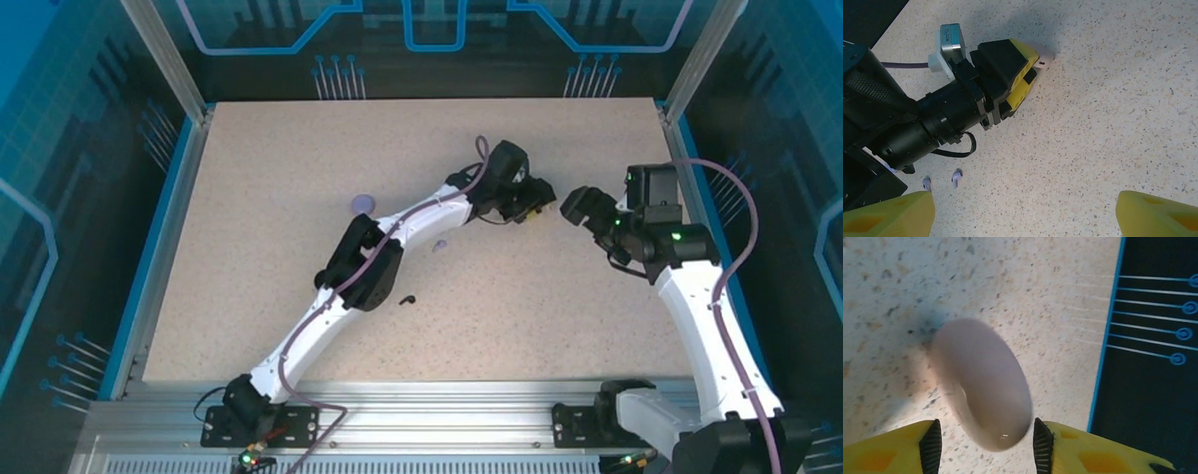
### Determine, in the wrist camera frame, whether the TCP must shift up or down to point straight at the round pale pink charging case at <981, 375>.
Up.

### Tool tip moves 2 centimeters along its heading. Still short of the round pale pink charging case at <981, 375> afterwards?
No.

